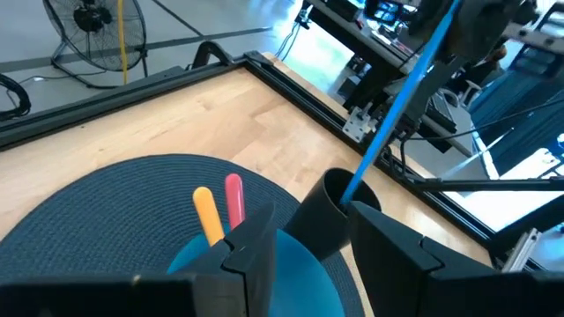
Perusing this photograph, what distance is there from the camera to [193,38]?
2581 mm

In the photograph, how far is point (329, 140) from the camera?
0.644m

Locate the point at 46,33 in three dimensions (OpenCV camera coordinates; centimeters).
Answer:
(-143.8, -77.6, 170.5)

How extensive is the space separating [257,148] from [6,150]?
12.50 inches

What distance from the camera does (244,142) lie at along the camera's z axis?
0.493 meters

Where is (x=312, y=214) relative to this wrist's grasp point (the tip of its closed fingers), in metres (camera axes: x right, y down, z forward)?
(0.020, 0.037, 0.194)

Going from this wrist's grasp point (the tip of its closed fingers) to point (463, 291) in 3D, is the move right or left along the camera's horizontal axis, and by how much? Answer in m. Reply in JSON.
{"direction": "right", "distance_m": 0.020}

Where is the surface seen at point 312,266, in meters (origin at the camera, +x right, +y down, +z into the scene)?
(0.029, 0.110, 0.297)

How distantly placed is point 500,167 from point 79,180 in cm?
514.2

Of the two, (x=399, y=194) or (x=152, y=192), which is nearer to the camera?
(x=152, y=192)

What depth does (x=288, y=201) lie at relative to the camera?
0.440 m

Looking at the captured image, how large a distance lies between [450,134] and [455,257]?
0.987m

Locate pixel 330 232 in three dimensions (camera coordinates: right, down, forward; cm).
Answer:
(4.8, 7.3, 29.3)

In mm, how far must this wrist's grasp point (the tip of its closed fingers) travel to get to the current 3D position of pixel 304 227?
215

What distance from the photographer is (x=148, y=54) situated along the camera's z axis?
2.073 metres

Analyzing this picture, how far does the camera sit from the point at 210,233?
0.821 feet

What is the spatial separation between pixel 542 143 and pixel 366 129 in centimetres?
450.8

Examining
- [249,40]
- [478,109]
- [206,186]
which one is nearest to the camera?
[206,186]

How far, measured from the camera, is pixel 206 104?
0.512m

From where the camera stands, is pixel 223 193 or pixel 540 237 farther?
pixel 540 237

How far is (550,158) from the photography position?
3713 millimetres

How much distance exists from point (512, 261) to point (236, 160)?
610 mm

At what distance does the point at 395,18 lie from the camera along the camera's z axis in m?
0.313

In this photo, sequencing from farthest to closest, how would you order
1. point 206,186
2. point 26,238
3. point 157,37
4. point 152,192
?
point 157,37 → point 206,186 → point 152,192 → point 26,238

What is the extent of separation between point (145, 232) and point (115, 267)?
45mm

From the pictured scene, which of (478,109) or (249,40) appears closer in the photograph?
(249,40)

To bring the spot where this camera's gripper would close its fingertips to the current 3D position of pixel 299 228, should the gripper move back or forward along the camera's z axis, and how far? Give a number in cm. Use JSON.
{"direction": "forward", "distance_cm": 21.5}
